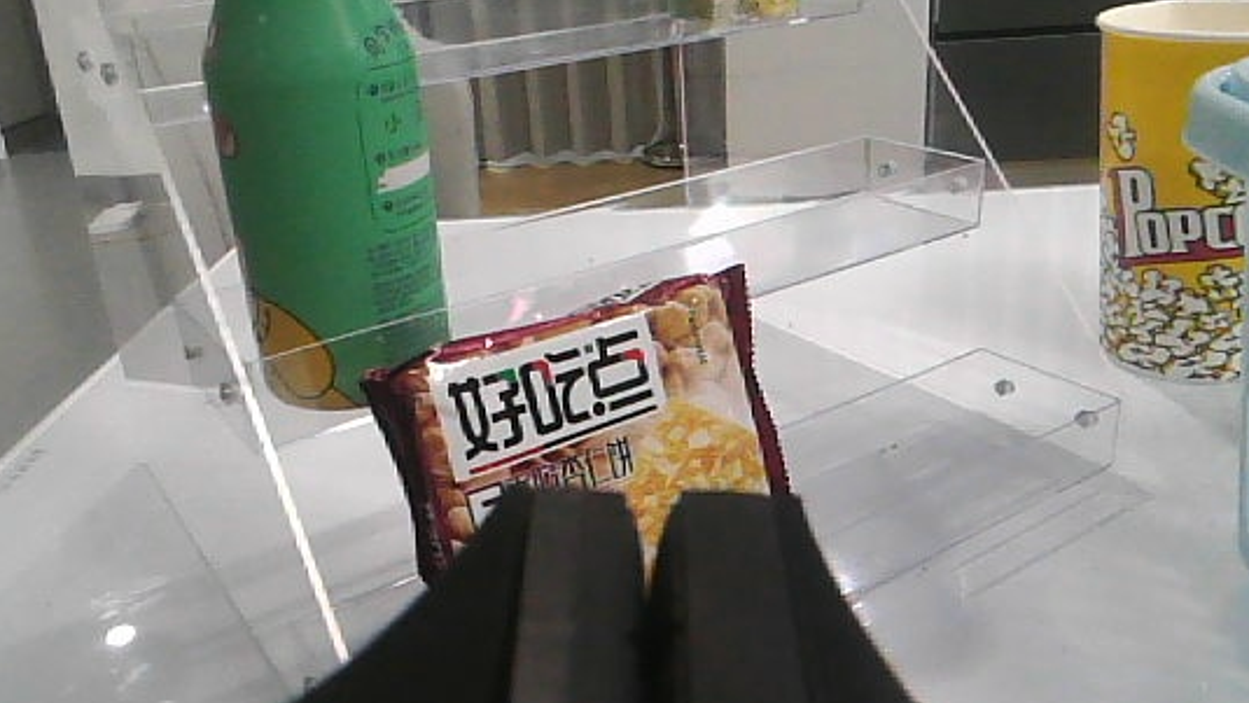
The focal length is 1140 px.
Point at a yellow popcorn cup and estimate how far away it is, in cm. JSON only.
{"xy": [1173, 211], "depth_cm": 55.7}
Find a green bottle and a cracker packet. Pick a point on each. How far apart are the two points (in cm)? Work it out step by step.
Green bottle: pixel (311, 66), depth ≈ 34.4 cm
Cracker packet: pixel (629, 398), depth ≈ 38.0 cm
Offset across the image ≈ 13.9 cm
Depth offset = 38.0 − 34.4 = 3.6 cm
Total distance = √(offset across the image² + depth offset²) = √(13.9² + 3.6²) = 14.4 cm
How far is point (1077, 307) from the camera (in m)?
0.69
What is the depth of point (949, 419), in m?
0.57
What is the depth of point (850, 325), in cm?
69.0
